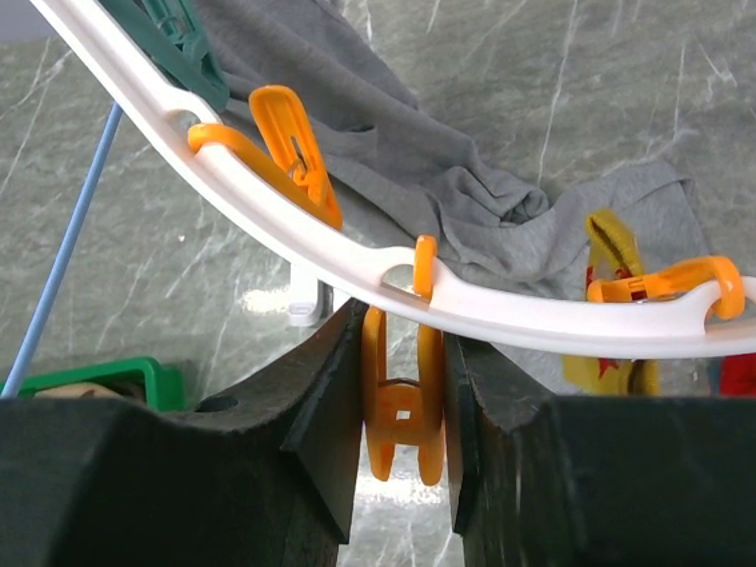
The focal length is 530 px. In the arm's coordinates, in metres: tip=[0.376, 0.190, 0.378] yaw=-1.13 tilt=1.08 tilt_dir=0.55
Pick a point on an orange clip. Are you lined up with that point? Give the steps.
Orange clip: at (403, 420)
Going straight down, the gripper lands at: (404, 309)
Gap right in the image: about 0.005 m
Gap up in the image: about -0.028 m
Image right, in the arm's axes = (cos(yaw), sin(yaw)) = (cos(-1.13), sin(-1.13)) = (0.427, -0.904)
Image up, in the arm's axes = (-sin(yaw), cos(yaw)) = (0.904, 0.427)
Move = gap right * image right + gap up * image up = 0.005 * (0.427, -0.904) + (-0.028) * (0.904, 0.427) = (-0.023, -0.016) m
New position = tip + move = (0.376, 0.190) + (-0.023, -0.016) = (0.353, 0.174) m
Distance to move = sqrt((-0.023)^2 + (-0.016)^2) = 0.028 m
Lined up (within 0.02 m)? 0.028 >= 0.02, so no
